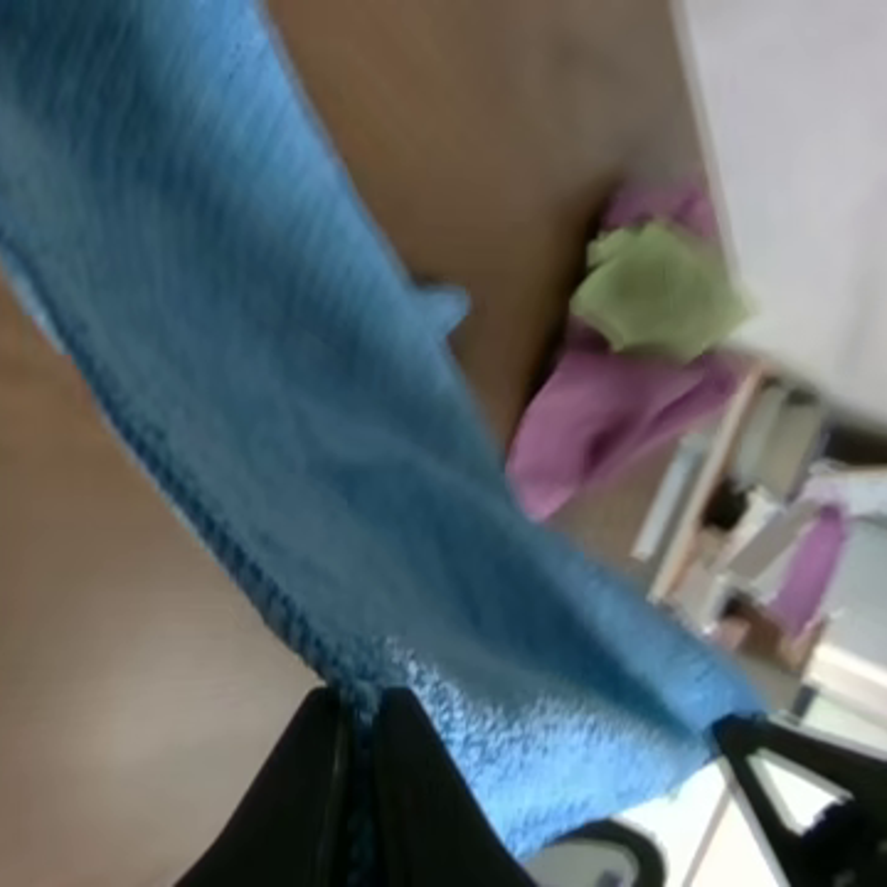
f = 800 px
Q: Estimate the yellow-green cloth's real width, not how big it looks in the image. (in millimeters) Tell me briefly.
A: roughly 84 millimeters
